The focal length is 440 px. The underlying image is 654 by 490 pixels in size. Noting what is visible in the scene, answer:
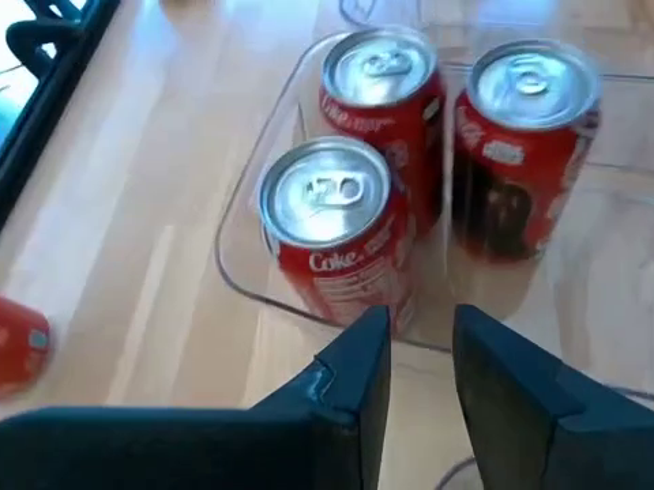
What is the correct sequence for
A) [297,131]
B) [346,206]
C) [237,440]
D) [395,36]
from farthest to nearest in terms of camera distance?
1. [297,131]
2. [395,36]
3. [346,206]
4. [237,440]

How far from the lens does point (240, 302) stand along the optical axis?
1.000 feet

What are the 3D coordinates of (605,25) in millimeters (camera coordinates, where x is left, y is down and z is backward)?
(-232, -184, -347)

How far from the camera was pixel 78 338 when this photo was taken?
1.054 feet

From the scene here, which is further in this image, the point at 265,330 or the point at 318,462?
the point at 265,330

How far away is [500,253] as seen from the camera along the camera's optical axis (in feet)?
0.831

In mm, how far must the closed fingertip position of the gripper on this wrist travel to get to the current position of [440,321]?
168

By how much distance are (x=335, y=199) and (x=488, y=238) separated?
0.373 feet

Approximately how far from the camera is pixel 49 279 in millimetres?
352

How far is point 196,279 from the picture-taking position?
32.2 cm

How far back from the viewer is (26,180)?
16.13 inches

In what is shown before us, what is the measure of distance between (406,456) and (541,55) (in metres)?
0.212

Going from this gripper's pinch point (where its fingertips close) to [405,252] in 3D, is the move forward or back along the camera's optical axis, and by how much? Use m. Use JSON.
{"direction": "forward", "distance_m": 0.076}

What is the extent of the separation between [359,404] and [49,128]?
0.471 metres

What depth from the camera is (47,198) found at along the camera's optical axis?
1.293 ft

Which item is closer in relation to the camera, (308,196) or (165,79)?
(308,196)

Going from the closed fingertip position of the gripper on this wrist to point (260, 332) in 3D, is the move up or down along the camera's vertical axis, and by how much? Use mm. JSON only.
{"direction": "down", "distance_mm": 37}

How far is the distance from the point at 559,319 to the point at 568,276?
0.029m

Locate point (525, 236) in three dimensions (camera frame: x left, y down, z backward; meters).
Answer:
(-0.108, -0.005, -0.230)

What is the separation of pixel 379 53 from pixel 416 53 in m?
0.017

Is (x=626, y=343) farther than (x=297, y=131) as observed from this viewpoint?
No

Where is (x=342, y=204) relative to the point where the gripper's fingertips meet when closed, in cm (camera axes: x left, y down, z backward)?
(1.4, -3.6, -6.0)

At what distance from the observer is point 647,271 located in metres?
0.250

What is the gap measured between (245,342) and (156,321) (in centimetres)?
6.9

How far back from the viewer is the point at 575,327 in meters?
0.246

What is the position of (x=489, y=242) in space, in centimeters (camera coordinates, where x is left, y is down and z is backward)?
(-9.3, -0.1, -24.5)

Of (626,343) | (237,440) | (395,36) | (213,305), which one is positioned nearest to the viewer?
(237,440)
